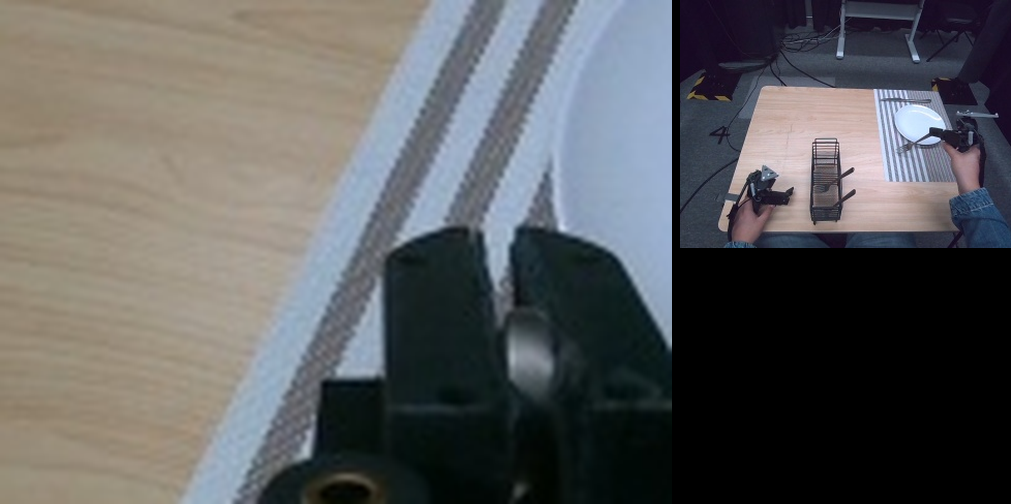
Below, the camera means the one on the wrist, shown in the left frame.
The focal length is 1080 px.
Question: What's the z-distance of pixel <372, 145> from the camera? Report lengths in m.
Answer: 0.327 metres

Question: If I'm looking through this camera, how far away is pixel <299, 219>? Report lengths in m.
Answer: 0.321 metres

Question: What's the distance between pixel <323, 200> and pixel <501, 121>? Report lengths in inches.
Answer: 2.3 inches

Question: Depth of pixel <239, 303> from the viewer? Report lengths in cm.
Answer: 31.2 centimetres

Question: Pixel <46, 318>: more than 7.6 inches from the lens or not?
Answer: yes

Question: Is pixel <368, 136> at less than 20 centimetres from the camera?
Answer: no

